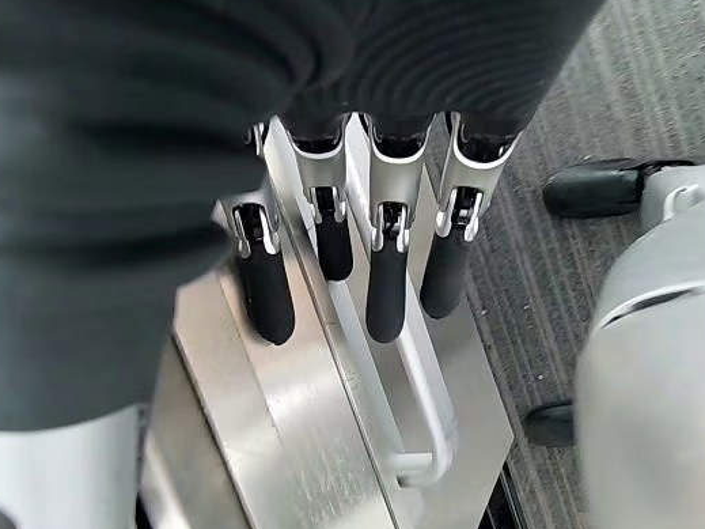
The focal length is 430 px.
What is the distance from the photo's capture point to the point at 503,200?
0.616 m

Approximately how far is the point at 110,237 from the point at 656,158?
2.096ft

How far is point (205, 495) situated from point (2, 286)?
0.238 ft

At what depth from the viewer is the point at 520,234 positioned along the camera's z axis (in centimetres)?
61.4

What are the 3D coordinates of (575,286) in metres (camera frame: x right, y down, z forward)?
(0.307, 0.031, 0.598)

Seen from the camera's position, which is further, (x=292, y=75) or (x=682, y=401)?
(x=682, y=401)

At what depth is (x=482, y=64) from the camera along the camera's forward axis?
3.00 inches

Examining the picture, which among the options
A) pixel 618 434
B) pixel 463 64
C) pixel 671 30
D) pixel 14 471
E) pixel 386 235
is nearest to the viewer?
pixel 14 471

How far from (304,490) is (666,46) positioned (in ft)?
2.068

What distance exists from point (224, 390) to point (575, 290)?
60.8 cm

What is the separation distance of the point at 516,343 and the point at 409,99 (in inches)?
24.67

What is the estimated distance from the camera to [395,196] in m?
0.133

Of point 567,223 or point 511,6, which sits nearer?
point 511,6

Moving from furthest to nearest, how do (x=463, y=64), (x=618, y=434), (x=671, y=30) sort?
(x=671, y=30), (x=618, y=434), (x=463, y=64)

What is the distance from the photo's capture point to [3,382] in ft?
0.169

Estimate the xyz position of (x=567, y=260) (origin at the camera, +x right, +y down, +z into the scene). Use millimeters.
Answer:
(294, -5, 597)

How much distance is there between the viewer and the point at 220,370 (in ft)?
0.298

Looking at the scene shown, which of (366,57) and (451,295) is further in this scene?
(451,295)

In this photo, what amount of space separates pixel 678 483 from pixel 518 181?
0.508 meters

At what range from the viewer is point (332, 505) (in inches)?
5.06

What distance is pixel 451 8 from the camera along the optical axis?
0.063 metres

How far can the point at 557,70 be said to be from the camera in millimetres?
85

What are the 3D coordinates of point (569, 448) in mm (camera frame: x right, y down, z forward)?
(330, 279, 642)
